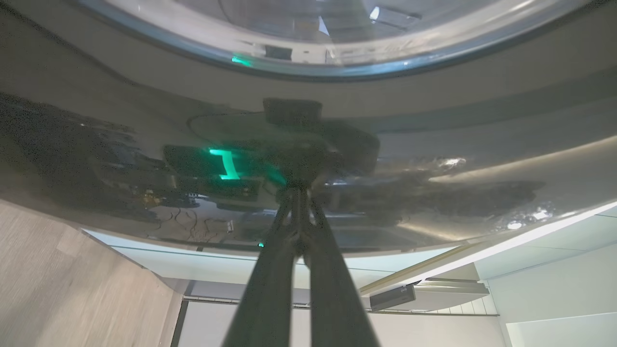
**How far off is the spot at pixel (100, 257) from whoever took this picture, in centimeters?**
around 74.7 centimeters

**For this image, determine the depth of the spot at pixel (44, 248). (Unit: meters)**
around 0.527 meters

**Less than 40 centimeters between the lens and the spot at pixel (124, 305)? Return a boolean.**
false

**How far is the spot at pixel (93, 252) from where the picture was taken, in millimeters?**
around 712 millimeters

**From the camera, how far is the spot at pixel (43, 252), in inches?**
around 20.7 inches

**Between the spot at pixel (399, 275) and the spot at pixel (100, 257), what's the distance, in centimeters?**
around 94.6 centimeters

